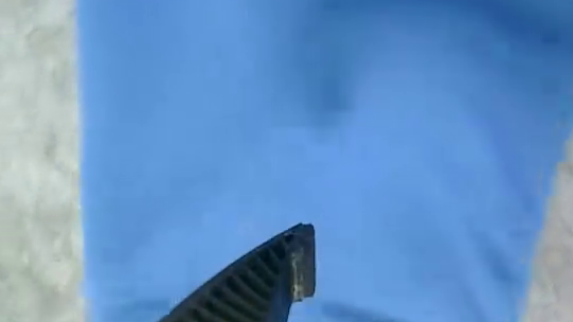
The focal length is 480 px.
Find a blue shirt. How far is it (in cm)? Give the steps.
Position in the image: (350, 67)
Edge pixels: (82, 162), (556, 162)
Size in the image = 556 − 82 = 474 px
True size ≈ 17.2 cm
Distance = focal length × true size ÷ size in the image = 480 × 17.2 ÷ 474 = 17.4 cm
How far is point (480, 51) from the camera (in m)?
0.156
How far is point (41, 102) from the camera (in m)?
0.167
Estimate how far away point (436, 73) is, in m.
0.159
